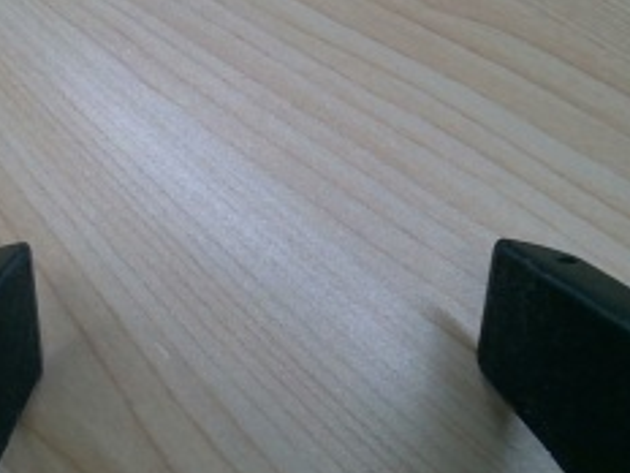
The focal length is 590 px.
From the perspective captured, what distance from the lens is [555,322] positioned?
0.082m

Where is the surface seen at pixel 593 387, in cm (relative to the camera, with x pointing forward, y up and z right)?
(7.6, -1.8, 3.2)

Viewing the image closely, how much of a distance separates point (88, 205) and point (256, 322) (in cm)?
4.2

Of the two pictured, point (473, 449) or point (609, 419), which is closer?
point (609, 419)

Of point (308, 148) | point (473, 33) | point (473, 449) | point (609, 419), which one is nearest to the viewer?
point (609, 419)

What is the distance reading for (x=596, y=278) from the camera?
83 mm

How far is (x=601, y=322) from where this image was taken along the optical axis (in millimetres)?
75

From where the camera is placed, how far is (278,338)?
11.0 cm

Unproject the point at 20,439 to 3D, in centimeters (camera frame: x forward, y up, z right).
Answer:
(9.3, -3.5, -5.0)

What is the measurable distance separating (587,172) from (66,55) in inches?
4.78

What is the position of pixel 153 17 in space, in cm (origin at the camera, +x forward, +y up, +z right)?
(14.2, 5.5, -4.0)

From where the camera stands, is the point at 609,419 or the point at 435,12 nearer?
the point at 609,419

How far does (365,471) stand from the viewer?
0.336 feet

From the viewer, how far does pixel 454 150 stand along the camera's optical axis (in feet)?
0.453

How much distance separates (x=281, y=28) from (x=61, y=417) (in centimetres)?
10.4

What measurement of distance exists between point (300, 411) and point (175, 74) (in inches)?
3.17

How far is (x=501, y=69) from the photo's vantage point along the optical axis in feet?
0.500

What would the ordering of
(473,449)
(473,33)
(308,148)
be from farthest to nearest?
(473,33) > (308,148) > (473,449)

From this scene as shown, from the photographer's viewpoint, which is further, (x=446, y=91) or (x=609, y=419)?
(x=446, y=91)

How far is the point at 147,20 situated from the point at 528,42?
3.74 inches

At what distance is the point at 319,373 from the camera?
0.108m

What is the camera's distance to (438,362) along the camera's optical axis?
11.4 centimetres

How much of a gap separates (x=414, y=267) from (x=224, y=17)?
78 millimetres
